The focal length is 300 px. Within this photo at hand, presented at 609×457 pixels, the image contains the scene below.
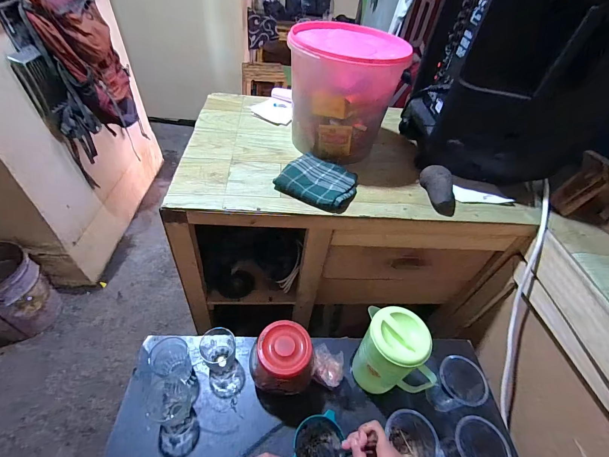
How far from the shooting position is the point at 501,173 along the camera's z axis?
0.669 m

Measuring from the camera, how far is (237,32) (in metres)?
2.354

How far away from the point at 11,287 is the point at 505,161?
69.00 inches

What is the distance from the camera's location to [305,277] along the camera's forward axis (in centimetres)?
72.5

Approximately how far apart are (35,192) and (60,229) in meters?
0.198

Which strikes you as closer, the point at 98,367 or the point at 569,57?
the point at 569,57

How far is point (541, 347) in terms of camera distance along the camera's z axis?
633 mm

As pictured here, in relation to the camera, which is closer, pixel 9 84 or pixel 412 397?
pixel 412 397

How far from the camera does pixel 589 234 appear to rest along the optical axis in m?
0.629

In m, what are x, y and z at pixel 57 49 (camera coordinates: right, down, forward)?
(-0.940, -0.678, 1.127)

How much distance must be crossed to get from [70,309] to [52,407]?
43.6 centimetres

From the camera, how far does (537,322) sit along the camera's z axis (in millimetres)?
640

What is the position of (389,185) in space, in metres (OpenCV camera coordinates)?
(0.198, -0.101, 0.693)

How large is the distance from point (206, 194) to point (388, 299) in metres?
0.563

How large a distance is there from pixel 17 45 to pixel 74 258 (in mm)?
855

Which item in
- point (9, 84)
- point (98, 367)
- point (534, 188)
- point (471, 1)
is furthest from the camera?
point (98, 367)

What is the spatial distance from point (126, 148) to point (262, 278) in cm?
150.9

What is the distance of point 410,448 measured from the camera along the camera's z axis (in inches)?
21.54

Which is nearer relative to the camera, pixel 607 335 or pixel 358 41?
pixel 607 335

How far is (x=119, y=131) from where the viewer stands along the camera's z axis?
1720 mm

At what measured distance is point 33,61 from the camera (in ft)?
3.554

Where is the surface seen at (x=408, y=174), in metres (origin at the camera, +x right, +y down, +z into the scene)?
(0.252, -0.132, 0.719)

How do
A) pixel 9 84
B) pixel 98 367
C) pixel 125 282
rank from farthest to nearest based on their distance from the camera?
pixel 125 282 > pixel 98 367 > pixel 9 84
